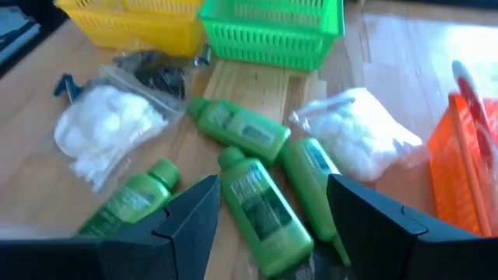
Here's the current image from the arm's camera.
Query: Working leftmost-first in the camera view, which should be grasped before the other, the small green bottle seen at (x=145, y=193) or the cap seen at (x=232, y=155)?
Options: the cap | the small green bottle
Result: the small green bottle
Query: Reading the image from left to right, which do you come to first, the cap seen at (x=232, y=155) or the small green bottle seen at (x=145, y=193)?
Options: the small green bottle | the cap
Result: the small green bottle
